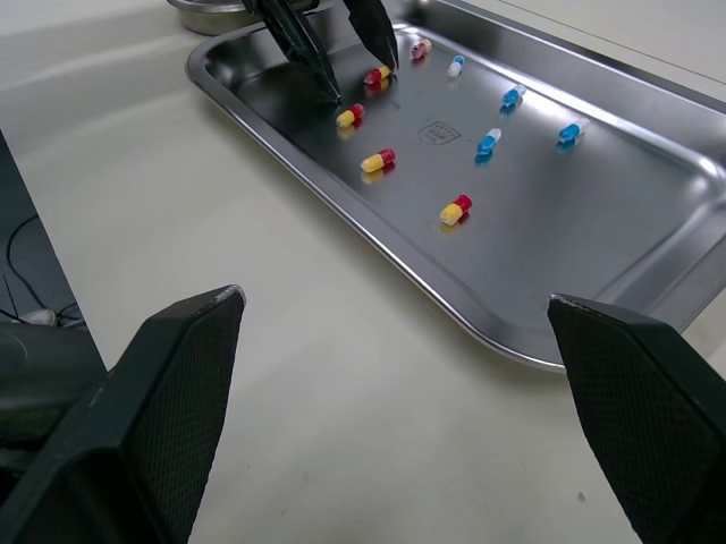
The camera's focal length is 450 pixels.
<question>How far is the surface at (267,168) from me, looking through this camera (centimeters)?</question>
<answer>Seen from the camera, the surface at (267,168) lies at a depth of 25.6 centimeters.</answer>
<question>How far away does the surface at (115,81) sit from the point where this was shot (centimeters)?</question>
<answer>Along the camera's viewing axis, the surface at (115,81) is 33.0 centimeters out.</answer>
<question>What's the distance to the surface at (357,430) from the camera position (centimeters)?</question>
<answer>The distance from the camera to the surface at (357,430) is 15.7 centimeters.</answer>
<question>What's the depth of the surface at (446,202) in this frame (centimeters)?</question>
<answer>In this image, the depth of the surface at (446,202) is roughly 23.1 centimeters.</answer>
<question>Distance from camera to the surface at (677,211): does it exceed 10 centimeters? Return a boolean.</question>
<answer>True</answer>
